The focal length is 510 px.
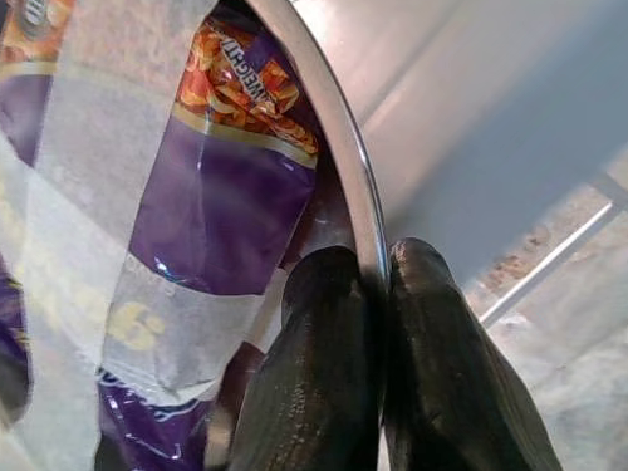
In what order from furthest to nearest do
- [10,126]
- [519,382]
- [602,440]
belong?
[602,440]
[10,126]
[519,382]

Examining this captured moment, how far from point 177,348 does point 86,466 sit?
61mm

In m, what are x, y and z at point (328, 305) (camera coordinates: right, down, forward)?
(0.002, 0.011, 0.077)

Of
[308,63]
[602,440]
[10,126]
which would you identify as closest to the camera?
[308,63]

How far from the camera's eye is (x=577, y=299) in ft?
2.597

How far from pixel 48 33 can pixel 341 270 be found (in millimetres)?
87

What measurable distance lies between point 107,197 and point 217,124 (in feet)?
0.110

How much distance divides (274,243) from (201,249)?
0.015 meters

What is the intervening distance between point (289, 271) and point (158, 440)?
5.6 cm

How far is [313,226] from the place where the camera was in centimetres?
11.0

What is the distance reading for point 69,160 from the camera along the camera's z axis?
0.392 ft

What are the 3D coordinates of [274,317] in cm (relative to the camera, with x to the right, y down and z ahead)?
(-0.8, 1.7, 10.8)

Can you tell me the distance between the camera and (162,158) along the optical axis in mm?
108

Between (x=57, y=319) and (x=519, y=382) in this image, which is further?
(x=57, y=319)

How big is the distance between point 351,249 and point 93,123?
2.52 inches

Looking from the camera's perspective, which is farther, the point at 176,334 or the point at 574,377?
the point at 574,377

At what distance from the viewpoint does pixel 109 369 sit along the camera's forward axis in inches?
4.95

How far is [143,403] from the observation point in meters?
0.124

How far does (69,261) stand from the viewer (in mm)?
125

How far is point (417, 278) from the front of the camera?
3.28 inches

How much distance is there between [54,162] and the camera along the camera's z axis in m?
0.122

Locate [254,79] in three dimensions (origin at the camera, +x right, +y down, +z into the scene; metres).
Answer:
(-0.011, -0.030, 0.099)

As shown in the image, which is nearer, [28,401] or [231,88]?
[231,88]
